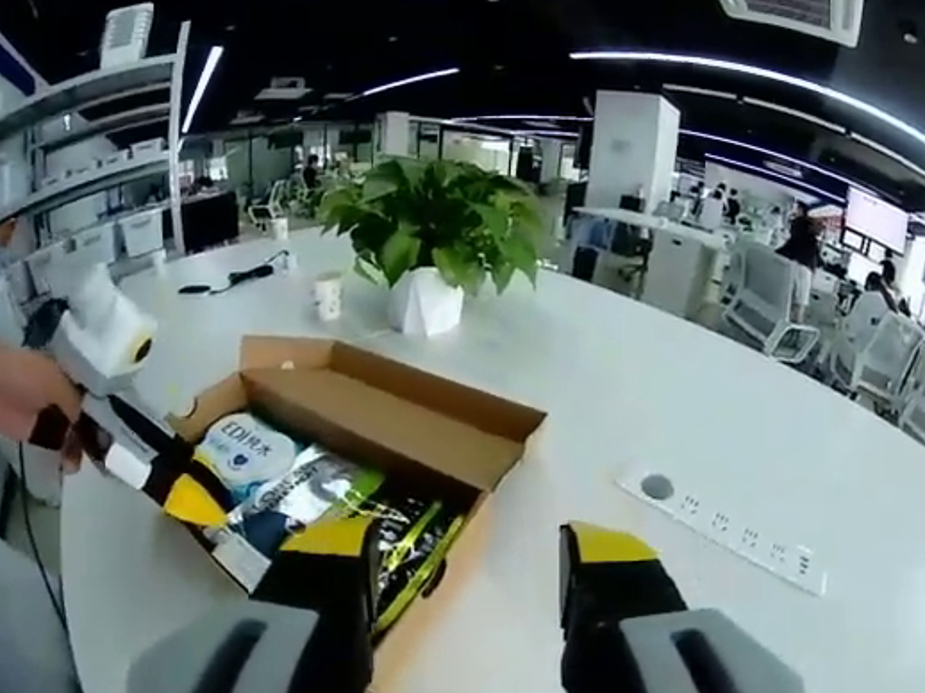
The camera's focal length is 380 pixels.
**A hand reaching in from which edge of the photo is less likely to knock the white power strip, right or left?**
left

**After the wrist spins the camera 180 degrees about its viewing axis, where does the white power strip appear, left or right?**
left

